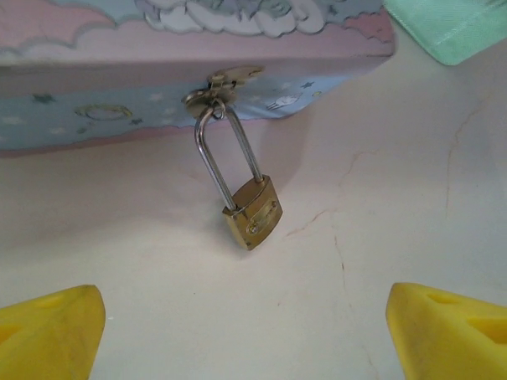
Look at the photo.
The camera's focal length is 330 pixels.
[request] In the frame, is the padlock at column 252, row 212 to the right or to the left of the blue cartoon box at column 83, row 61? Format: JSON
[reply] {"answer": "right"}
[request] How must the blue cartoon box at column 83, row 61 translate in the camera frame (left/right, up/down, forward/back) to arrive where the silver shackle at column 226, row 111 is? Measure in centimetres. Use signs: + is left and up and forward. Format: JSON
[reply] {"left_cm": -3.3, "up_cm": -0.1, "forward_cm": 5.7}
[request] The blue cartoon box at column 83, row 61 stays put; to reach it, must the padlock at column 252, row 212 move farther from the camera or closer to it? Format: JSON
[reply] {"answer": "closer"}
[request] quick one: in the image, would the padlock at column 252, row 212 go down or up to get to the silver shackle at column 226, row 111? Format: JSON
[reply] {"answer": "up"}
